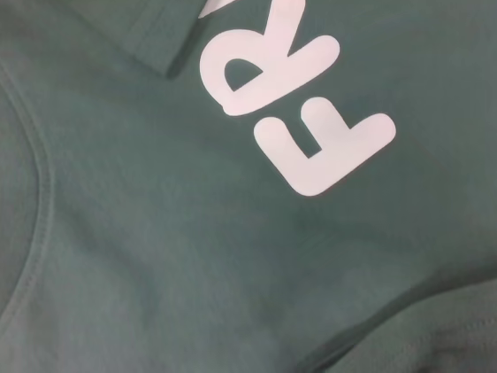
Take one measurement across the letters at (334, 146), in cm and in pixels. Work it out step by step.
True size: about 3.2 cm
Opposite edges: (303, 104), (352, 169)
Apparent size = sqrt((352 - 303)^2 + (169 - 104)^2) = 81 px
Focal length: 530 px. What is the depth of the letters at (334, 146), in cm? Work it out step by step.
Distance = focal length * true size / apparent size = 530 * 3.2 / 81 = 20.9 cm
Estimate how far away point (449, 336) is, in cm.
19.7
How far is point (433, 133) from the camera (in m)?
0.209
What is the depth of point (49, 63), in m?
0.205
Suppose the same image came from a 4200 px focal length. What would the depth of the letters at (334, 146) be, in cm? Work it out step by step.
Distance = focal length * true size / apparent size = 4200 * 3.2 / 81 = 165.9 cm
